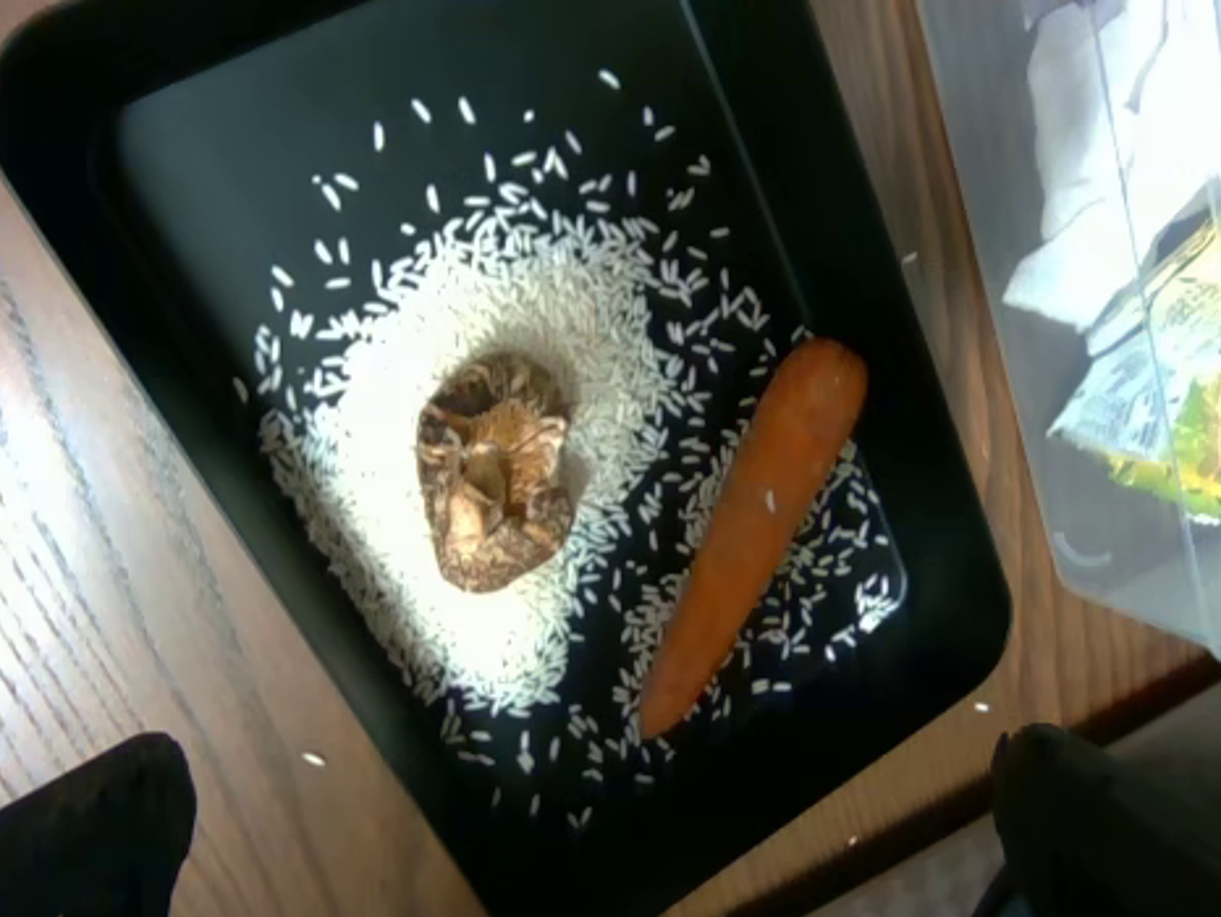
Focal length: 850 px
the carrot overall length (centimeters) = 13.3
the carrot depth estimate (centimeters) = 25.1
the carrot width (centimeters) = 2.4
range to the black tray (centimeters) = 24.6
